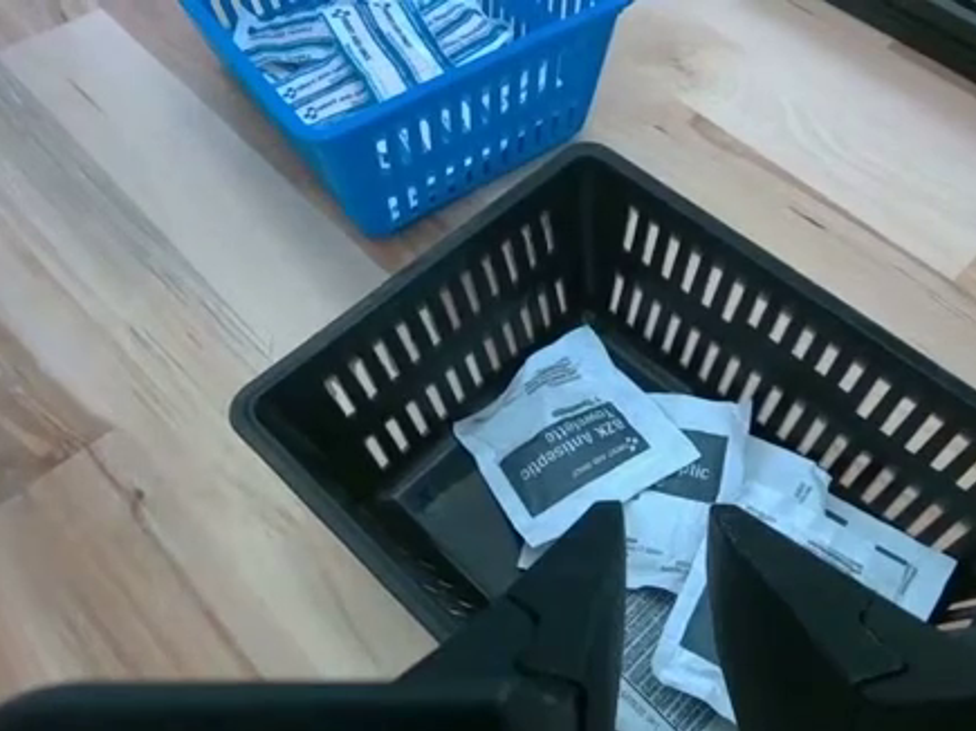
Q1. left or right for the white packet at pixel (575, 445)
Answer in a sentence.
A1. Compared with the jaws, the white packet at pixel (575, 445) is off to the left.

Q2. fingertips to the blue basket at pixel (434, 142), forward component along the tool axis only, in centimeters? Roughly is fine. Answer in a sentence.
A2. Moving straight along its axis, the tool tip reaches the level of the blue basket at pixel (434, 142) after 13 centimeters.

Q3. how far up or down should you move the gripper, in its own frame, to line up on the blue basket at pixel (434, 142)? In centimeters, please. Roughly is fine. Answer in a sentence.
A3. For the arm to point straight at the blue basket at pixel (434, 142), its up/down shift in the end effector's frame is 5 centimeters up.

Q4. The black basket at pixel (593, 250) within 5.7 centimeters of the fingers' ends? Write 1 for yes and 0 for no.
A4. 0

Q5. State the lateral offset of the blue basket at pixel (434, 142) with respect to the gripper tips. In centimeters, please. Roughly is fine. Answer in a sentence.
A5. The sideways correction needed to align the end effector with the blue basket at pixel (434, 142) is 6 centimeters left.

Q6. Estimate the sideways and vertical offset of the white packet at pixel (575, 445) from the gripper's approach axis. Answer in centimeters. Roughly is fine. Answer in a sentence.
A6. The alignment correction needed for the white packet at pixel (575, 445) in the gripper frame is 2 centimeters left and 2 centimeters down.

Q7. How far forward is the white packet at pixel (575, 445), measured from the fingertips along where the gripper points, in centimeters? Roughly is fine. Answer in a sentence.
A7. The forward distance from the fingertips along the approach axis to the white packet at pixel (575, 445) is 8 centimeters.

